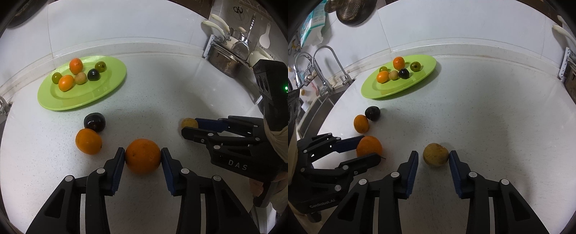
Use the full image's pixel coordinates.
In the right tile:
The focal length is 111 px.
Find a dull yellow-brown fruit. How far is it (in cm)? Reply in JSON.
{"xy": [436, 154], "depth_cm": 11.2}
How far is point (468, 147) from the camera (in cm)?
13.6
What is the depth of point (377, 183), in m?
0.068
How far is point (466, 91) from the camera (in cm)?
19.9
